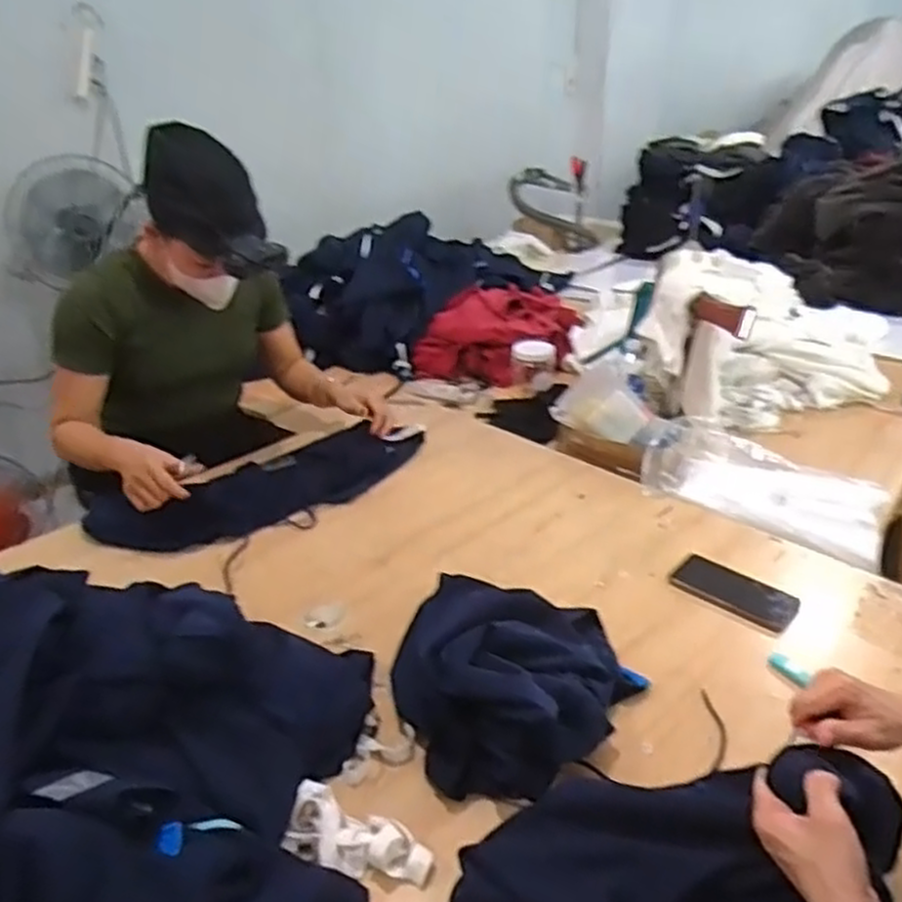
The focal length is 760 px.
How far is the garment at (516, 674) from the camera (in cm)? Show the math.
Edges: (391, 689), (640, 689)
Physical span across the view ~ 28.5 cm
Apparent span = 640 - 391 = 249 px
Depth = focal length * physical span / apparent span = 760 * 28.5 / 249 = 87.0 cm
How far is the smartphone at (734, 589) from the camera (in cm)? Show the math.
Edges: (678, 565), (793, 620)
Physical span across the view ~ 18.1 cm
Apparent span = sqrt((793 - 678)**2 + (620 - 565)**2) = 127 px
Depth = focal length * physical span / apparent span = 760 * 18.1 / 127 = 108.3 cm
